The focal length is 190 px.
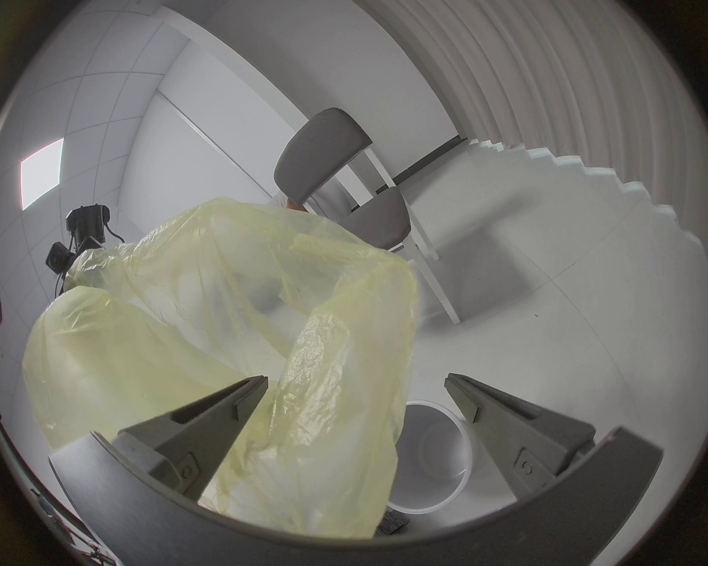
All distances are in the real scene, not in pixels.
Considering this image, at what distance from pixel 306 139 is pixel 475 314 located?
2.826 ft

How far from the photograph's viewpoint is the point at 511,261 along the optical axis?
0.60m

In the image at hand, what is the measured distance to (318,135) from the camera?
1.818ft

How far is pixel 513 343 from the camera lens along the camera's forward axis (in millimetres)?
454

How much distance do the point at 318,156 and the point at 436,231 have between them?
2.442ft

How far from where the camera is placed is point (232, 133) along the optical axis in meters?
1.47

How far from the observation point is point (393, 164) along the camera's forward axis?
5.807 feet

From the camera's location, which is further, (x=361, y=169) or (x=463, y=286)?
(x=361, y=169)

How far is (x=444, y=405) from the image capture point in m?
0.49

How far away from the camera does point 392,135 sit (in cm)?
156.8

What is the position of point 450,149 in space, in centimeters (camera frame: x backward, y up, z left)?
(-160.6, 139.6, -101.5)

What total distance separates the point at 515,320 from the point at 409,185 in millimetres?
1605

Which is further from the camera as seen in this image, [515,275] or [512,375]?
[515,275]

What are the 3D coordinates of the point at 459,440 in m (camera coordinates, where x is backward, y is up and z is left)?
(-0.385, -0.429, -0.289)

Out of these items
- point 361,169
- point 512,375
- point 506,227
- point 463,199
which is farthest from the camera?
point 361,169

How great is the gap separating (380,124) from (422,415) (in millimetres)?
2163

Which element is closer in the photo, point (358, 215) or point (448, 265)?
point (358, 215)

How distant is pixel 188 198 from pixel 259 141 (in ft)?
4.02

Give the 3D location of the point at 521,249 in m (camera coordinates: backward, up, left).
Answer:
(-0.593, 0.135, -0.661)

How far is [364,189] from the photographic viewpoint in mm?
1264

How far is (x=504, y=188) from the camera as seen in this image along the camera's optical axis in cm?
82.3

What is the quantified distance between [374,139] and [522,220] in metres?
1.57

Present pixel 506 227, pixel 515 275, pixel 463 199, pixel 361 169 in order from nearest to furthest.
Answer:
pixel 515 275 → pixel 506 227 → pixel 463 199 → pixel 361 169
